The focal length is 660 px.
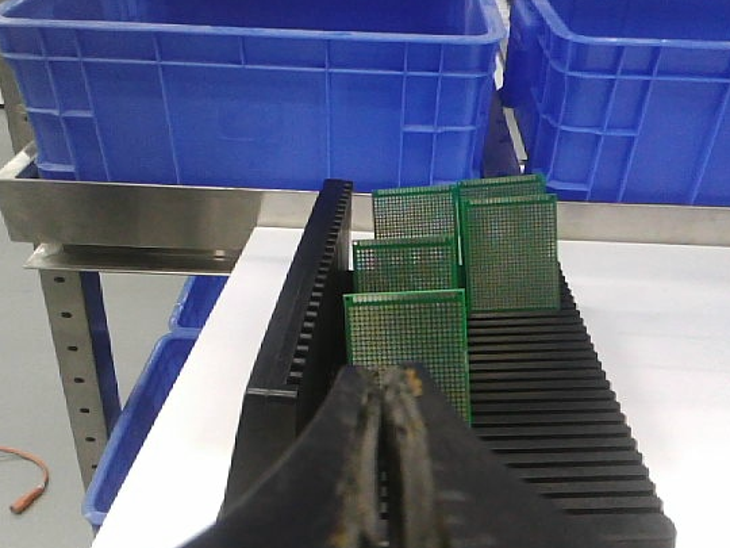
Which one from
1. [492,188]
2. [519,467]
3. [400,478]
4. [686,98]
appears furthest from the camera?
[686,98]

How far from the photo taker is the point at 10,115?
710 millimetres

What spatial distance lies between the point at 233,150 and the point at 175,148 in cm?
5.1

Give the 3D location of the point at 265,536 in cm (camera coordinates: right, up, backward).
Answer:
(-0.9, -2.5, -6.4)

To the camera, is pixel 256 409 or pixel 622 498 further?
pixel 622 498

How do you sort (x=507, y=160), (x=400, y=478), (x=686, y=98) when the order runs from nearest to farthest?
(x=400, y=478) → (x=686, y=98) → (x=507, y=160)

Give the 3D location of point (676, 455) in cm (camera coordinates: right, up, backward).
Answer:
(17.3, -10.1, -37.0)

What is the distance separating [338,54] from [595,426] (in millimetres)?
347

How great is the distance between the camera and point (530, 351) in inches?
15.68

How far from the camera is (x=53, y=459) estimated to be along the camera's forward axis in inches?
54.49

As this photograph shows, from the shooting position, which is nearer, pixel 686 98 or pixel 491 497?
pixel 491 497

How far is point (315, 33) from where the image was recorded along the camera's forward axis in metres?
0.53

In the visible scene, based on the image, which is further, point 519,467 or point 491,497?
point 519,467

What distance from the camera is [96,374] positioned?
0.88m

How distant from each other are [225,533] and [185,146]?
1.855 feet

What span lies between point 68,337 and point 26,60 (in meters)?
0.40

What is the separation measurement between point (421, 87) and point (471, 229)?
171 mm

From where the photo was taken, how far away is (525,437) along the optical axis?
33.6 cm

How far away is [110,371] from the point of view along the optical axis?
2.994 feet

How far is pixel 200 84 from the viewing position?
55.6 cm

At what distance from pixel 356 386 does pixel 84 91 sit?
1.770ft

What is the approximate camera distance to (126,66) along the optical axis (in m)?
0.55

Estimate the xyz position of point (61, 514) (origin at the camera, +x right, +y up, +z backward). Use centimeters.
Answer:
(-56.2, -44.5, -126.4)
